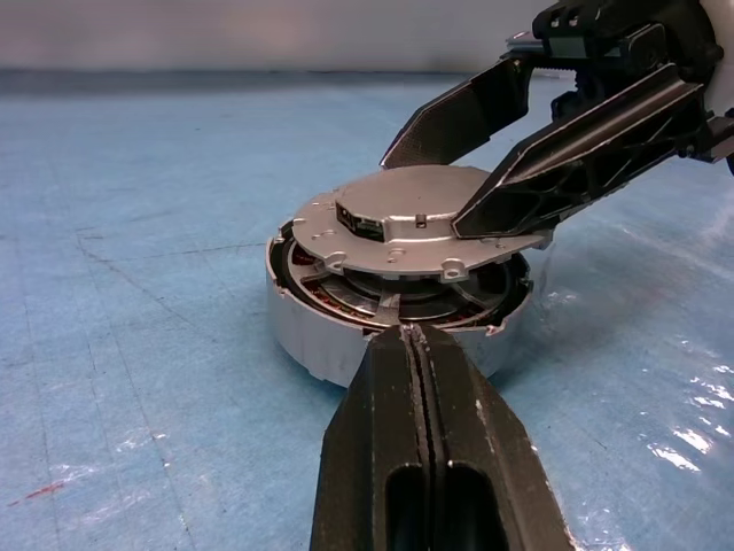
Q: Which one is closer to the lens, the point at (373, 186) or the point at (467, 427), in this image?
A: the point at (467, 427)
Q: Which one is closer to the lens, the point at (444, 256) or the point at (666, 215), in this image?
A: the point at (444, 256)
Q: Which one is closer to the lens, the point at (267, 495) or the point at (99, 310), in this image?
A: the point at (267, 495)
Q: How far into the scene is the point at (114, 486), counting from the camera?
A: approximately 0.117 metres
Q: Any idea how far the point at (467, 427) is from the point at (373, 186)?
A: approximately 0.101 metres
